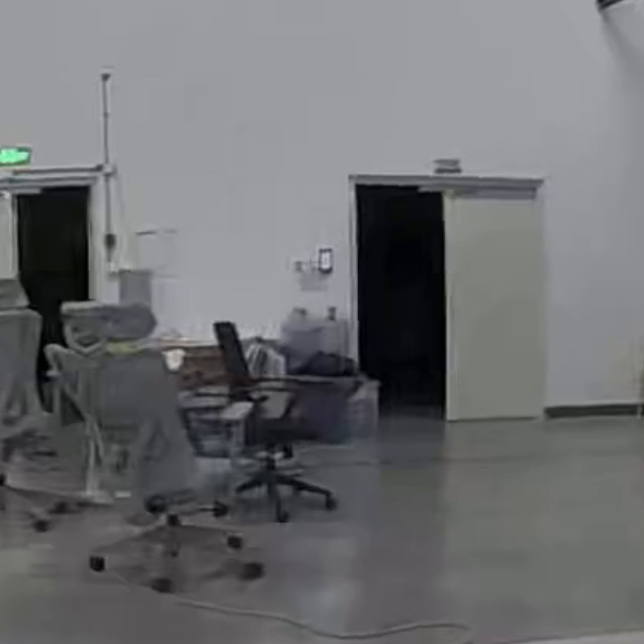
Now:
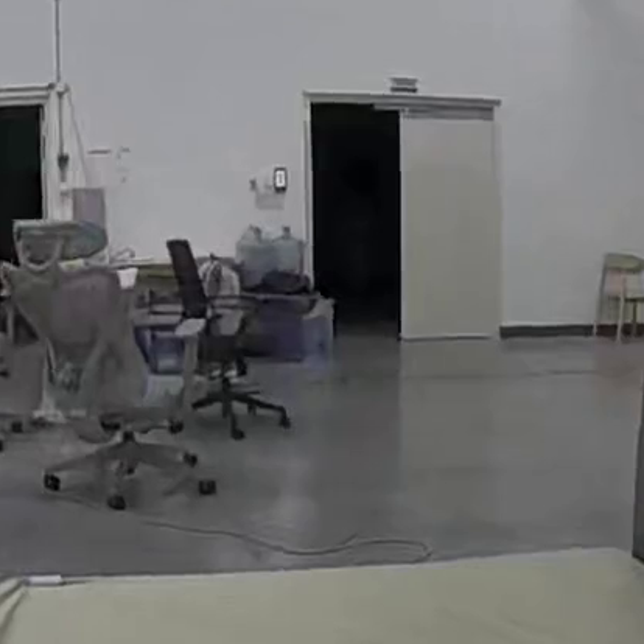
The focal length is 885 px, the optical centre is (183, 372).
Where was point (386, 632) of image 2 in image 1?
out of view
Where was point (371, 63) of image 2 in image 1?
[415, 146]
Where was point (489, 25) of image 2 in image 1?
[531, 105]
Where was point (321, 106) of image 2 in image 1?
[366, 187]
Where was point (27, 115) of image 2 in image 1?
[74, 196]
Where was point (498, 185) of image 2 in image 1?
[543, 265]
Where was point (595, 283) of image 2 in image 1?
[639, 362]
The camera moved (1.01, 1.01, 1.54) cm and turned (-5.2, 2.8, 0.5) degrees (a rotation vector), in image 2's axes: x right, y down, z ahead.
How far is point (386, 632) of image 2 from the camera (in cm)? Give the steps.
Same point in image 1: out of view, so can't triangulate
Estimated depth ≈ 120.6 cm
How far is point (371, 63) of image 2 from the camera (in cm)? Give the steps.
Same point in image 1: (415, 146)
Lens distortion: too large to triangulate
Estimated depth ≈ 651.4 cm
